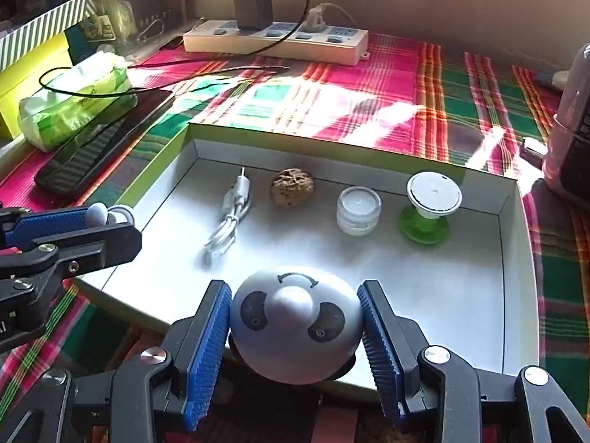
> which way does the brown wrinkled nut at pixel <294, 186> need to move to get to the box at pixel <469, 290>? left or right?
Right
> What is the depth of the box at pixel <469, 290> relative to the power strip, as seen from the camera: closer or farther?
Closer
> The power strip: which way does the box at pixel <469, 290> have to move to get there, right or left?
Left
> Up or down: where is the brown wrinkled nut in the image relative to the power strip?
Down
